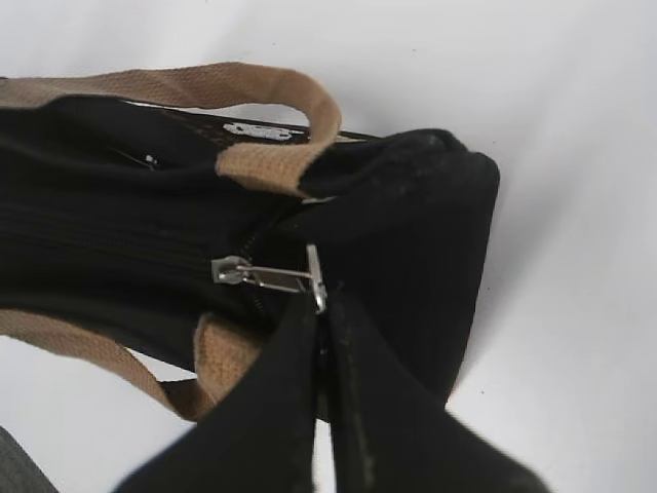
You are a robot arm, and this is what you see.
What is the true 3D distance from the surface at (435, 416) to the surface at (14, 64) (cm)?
48.5
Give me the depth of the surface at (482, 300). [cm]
29.7
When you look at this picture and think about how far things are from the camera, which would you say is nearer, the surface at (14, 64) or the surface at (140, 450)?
surface at (140, 450)
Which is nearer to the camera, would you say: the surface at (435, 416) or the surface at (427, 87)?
surface at (435, 416)
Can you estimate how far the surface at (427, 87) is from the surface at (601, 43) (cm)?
9.8
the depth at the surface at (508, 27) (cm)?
30.2
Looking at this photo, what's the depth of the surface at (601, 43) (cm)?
28.6
